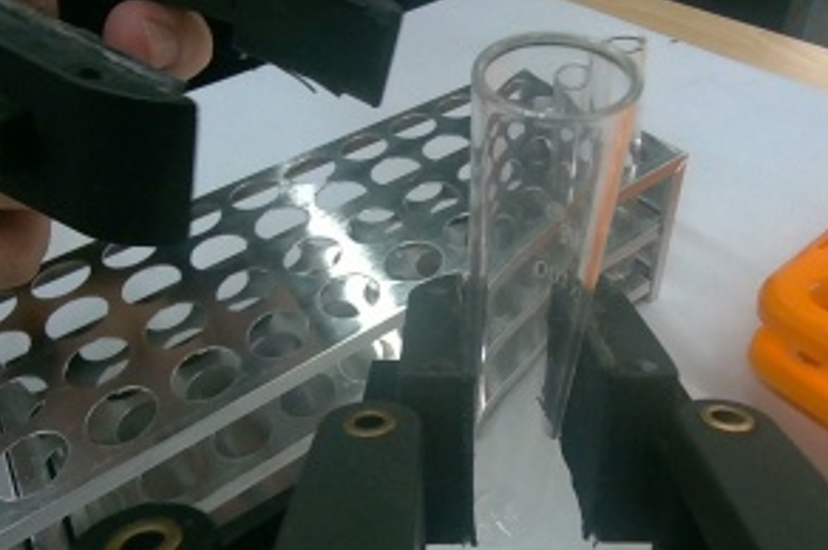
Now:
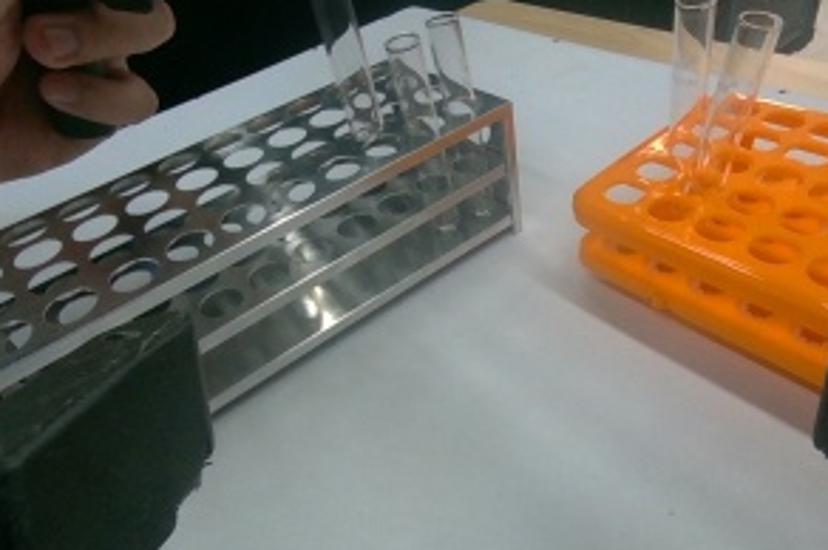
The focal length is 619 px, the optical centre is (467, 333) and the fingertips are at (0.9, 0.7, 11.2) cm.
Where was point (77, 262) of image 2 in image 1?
[129, 340]
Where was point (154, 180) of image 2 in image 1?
[225, 214]
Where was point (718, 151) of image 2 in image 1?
out of view
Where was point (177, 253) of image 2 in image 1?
[263, 346]
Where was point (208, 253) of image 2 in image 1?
[307, 351]
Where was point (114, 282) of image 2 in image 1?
[180, 384]
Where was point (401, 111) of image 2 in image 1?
[549, 154]
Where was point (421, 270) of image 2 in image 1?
[539, 348]
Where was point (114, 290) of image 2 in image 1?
[180, 398]
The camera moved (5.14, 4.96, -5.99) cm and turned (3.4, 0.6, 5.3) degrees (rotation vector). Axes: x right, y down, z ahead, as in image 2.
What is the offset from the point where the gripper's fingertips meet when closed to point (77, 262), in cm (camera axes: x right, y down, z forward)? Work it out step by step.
Same point in image 1: (129, 340)
Lens distortion: small
Corrected for the turn = (129, 340) rotated by (-3.4, -0.6, -5.3) degrees = (123, 409)
Parallax in y = 409 - 262 = 147 px
Pixels from centre = 409 - 333 = 76 px
Depth = (focal length · move down - pixels from centre · move ahead) / parallax = (619 · 4.96 - 76 · (-5.99)) / 147 = (3070.24 - (-455.24)) / 147 = 3525.48 / 147 = 24.0 cm
Right of the camera ≈ -15.3 cm
Down from the camera ≈ -2.8 cm
From the fingertips = (right, down, depth) - fingertips = (-15.3, -2.8, 24.0) - (0.9, 0.7, 11.2) = (-16.2, -3.5, 12.8) cm
Between the fingers? no
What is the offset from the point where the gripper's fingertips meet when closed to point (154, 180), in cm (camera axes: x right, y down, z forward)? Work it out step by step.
Same point in image 1: (225, 214)
Lens distortion: small
Corrected for the turn = (225, 214) rotated by (-3.4, -0.6, -5.3) degrees = (211, 274)
Parallax in y = 274 - 180 = 94 px
Pixels from centre = 274 - 333 = -59 px
Depth = (focal length · move down - pixels from centre · move ahead) / parallax = (619 · 4.96 - (-59) · (-5.99)) / 94 = (3070.24 - 353.41) / 94 = 2716.83 / 94 = 28.9 cm
Right of the camera ≈ -14.7 cm
Down from the camera ≈ -7.3 cm
From the fingertips = (right, down, depth) - fingertips = (-14.7, -7.3, 28.9) - (0.9, 0.7, 11.2) = (-15.6, -8.0, 17.7) cm
Between the fingers? no
